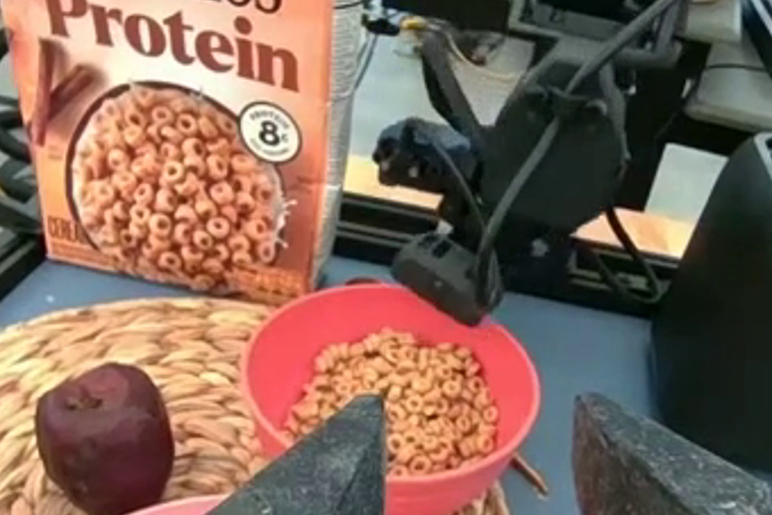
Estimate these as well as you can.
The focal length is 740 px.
The side of the gripper that the dark-red fruit is on is the left.
Measured along the approach axis, the fingertips are short of the dark-red fruit by 0.188m.
